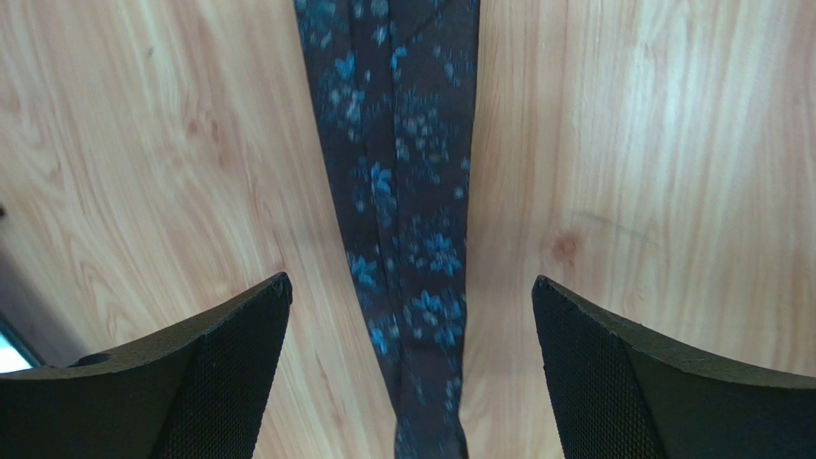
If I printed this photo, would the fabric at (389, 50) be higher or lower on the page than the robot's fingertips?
higher
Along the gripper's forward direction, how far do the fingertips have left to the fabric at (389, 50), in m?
0.070 metres
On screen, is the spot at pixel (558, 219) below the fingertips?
no
